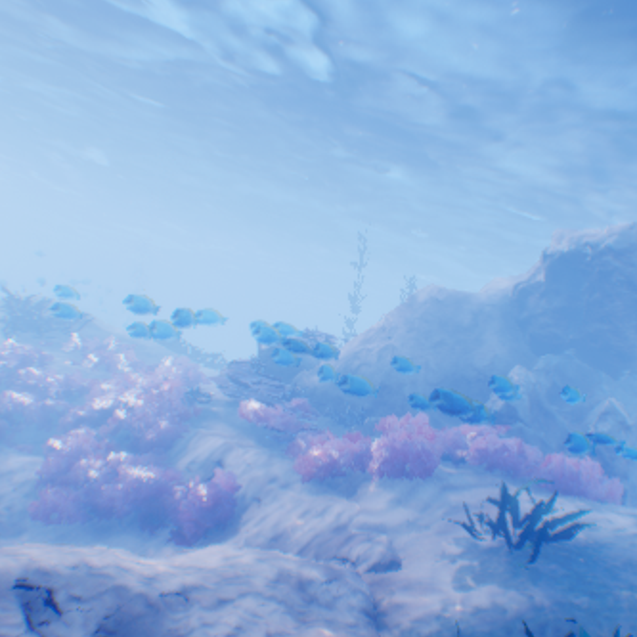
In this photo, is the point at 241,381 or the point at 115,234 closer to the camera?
the point at 241,381

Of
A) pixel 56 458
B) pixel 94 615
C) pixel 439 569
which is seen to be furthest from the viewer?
pixel 56 458

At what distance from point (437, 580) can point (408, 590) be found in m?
0.42

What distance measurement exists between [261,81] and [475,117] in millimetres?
7925

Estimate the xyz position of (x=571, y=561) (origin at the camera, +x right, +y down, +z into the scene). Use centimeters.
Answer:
(329, 315, 757)

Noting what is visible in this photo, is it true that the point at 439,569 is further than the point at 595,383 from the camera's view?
No

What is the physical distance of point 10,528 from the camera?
11440 millimetres

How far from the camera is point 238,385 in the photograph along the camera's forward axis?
1612 centimetres

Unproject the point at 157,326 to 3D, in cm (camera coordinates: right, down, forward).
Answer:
(-330, 18, 1319)

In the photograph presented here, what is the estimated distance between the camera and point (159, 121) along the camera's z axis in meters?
30.7

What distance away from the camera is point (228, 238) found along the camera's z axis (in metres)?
59.7

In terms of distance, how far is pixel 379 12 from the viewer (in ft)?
54.4

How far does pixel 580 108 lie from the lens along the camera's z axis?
60.1ft

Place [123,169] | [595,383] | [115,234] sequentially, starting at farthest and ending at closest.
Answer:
[115,234]
[123,169]
[595,383]

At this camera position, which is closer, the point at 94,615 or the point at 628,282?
the point at 94,615

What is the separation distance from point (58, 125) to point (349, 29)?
24133 millimetres

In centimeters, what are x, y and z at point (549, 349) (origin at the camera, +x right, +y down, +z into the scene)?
(646, 86, 1642)

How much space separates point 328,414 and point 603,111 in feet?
40.8

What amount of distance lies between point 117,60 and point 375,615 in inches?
935

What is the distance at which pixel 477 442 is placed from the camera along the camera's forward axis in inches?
456

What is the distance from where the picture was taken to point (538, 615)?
6.63 m

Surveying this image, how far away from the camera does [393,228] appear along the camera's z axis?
1544 inches

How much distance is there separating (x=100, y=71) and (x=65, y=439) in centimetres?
1782
